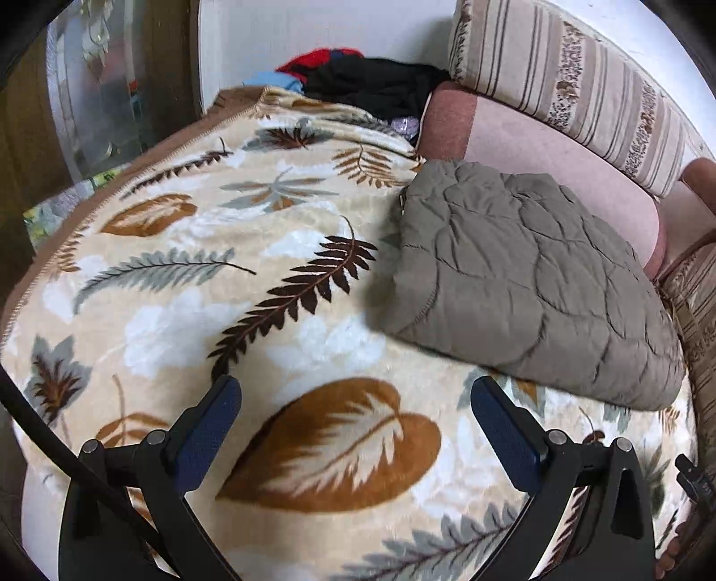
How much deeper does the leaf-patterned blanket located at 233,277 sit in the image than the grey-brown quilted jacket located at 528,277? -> 5.6 cm farther.
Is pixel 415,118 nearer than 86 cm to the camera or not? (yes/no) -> Yes
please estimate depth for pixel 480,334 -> Pixel 480,334 sits about 22.2 cm away.
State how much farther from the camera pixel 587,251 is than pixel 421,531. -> 8.1 cm, approximately.
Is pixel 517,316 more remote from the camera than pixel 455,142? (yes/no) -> No
